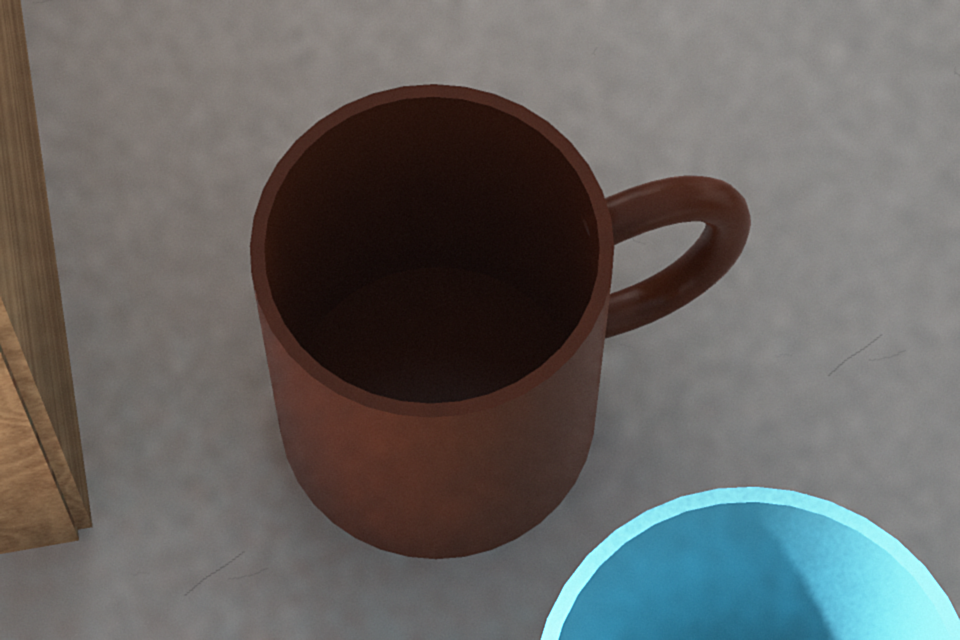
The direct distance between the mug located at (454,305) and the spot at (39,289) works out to 105 mm.
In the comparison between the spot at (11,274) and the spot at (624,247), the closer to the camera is the spot at (11,274).
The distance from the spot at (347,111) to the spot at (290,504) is 110 mm.
